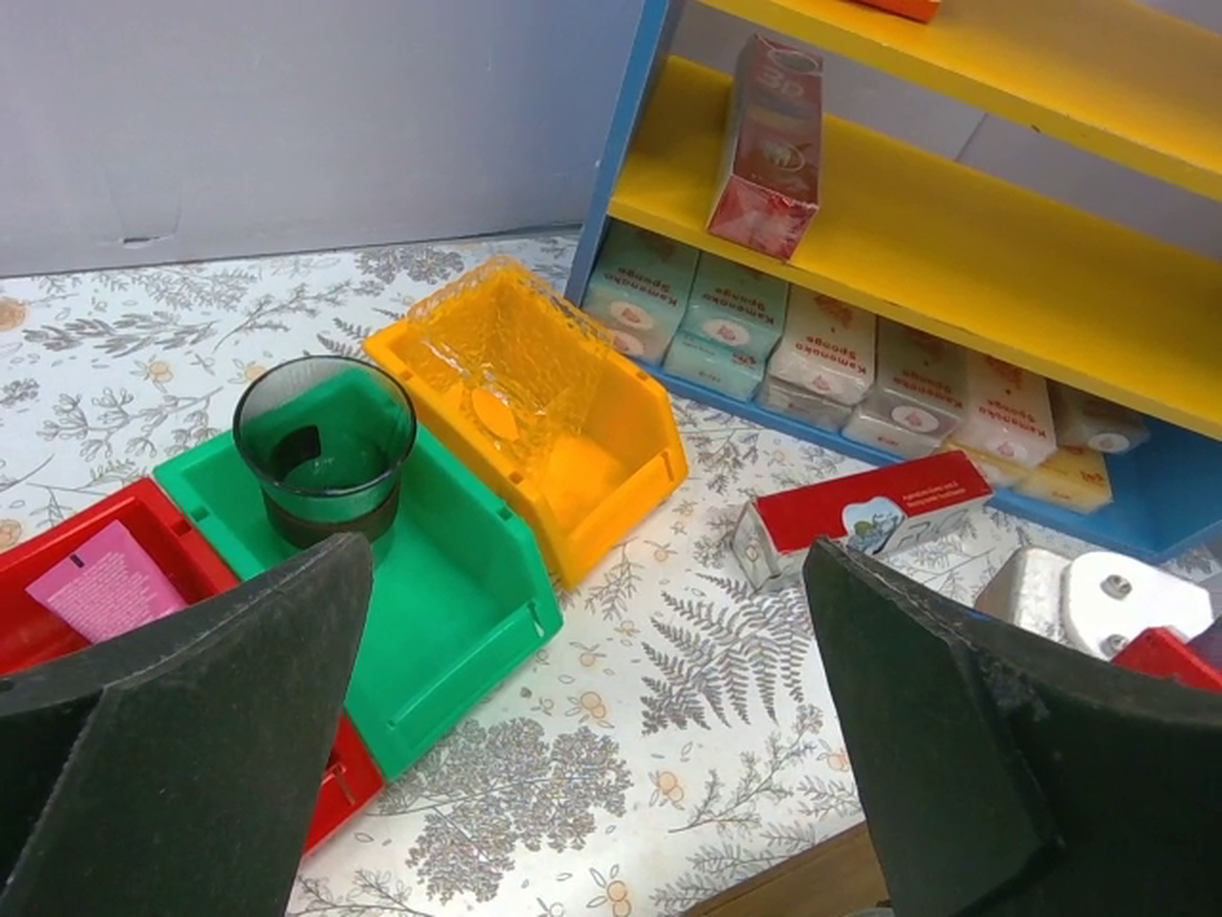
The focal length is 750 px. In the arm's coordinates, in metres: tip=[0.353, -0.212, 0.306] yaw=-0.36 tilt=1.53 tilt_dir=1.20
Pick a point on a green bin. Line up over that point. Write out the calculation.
Green bin: pixel (449, 574)
Going straight down, the gripper lands at: (446, 840)
Offset right in the image: about -0.016 m
Offset up in the image: about 0.141 m
Image right, in the arm's axes = (cos(yaw), sin(yaw)) = (cos(-0.36), sin(-0.36)) = (0.936, -0.352)
Image up, in the arm's axes = (-sin(yaw), cos(yaw)) = (0.352, 0.936)
Move = offset right * image right + offset up * image up = -0.016 * (0.936, -0.352) + 0.141 * (0.352, 0.936) = (0.035, 0.138) m
Goal = tip + move = (0.353, -0.212) + (0.035, 0.138) = (0.388, -0.074) m
Length of the move = sqrt(0.035^2 + 0.138^2) = 0.142 m
Lined up before the move (within 0.02 m)? 0.142 >= 0.02, so no
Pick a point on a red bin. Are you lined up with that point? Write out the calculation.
Red bin: pixel (161, 533)
Going straight down, the gripper lands at: (446, 840)
Offset right in the image: about -0.154 m
Offset up in the image: about 0.110 m
Image right, in the arm's axes = (cos(yaw), sin(yaw)) = (cos(-0.36), sin(-0.36)) = (0.936, -0.352)
Image up, in the arm's axes = (-sin(yaw), cos(yaw)) = (0.352, 0.936)
Move = offset right * image right + offset up * image up = -0.154 * (0.936, -0.352) + 0.110 * (0.352, 0.936) = (-0.105, 0.157) m
Goal = tip + move = (0.353, -0.212) + (-0.105, 0.157) = (0.248, -0.055) m
Length of the move = sqrt((-0.105)^2 + 0.157^2) = 0.189 m
Lined up (within 0.02 m)? 0.189 >= 0.02, so no
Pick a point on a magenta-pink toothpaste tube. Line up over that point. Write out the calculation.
Magenta-pink toothpaste tube: pixel (100, 579)
Going straight down, the gripper lands at: (446, 840)
Offset right in the image: about -0.172 m
Offset up in the image: about 0.086 m
Image right, in the arm's axes = (cos(yaw), sin(yaw)) = (cos(-0.36), sin(-0.36)) = (0.936, -0.352)
Image up, in the arm's axes = (-sin(yaw), cos(yaw)) = (0.352, 0.936)
Move = offset right * image right + offset up * image up = -0.172 * (0.936, -0.352) + 0.086 * (0.352, 0.936) = (-0.131, 0.141) m
Goal = tip + move = (0.353, -0.212) + (-0.131, 0.141) = (0.222, -0.071) m
Length of the move = sqrt((-0.131)^2 + 0.141^2) = 0.192 m
Lined up before the move (within 0.02 m)? 0.192 >= 0.02, so no
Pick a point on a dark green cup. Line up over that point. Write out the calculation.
Dark green cup: pixel (325, 449)
Going straight down, the gripper lands at: (446, 840)
Offset right in the image: about -0.094 m
Offset up in the image: about 0.182 m
Image right, in the arm's axes = (cos(yaw), sin(yaw)) = (cos(-0.36), sin(-0.36)) = (0.936, -0.352)
Image up, in the arm's axes = (-sin(yaw), cos(yaw)) = (0.352, 0.936)
Move = offset right * image right + offset up * image up = -0.094 * (0.936, -0.352) + 0.182 * (0.352, 0.936) = (-0.024, 0.203) m
Goal = tip + move = (0.353, -0.212) + (-0.024, 0.203) = (0.329, -0.009) m
Length of the move = sqrt((-0.024)^2 + 0.203^2) = 0.204 m
Lined up before the move (within 0.02 m)? 0.204 >= 0.02, so no
